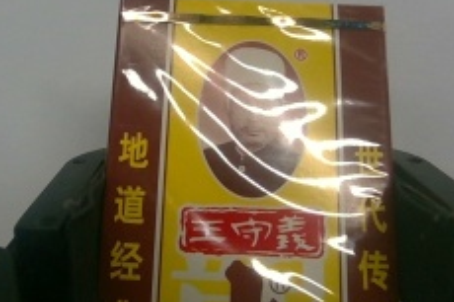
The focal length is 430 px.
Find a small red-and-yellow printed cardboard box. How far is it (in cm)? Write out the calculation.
Position in the image: (247, 273)
Edges: (107, 193), (389, 193)
Size in pixels = 389 - 107 = 282 px
True size ≈ 5.6 cm
Depth = focal length · true size / size in pixels = 430 · 5.6 / 282 = 8.5 cm
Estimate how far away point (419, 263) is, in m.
0.077
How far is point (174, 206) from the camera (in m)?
0.084
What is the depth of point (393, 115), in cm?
16.1
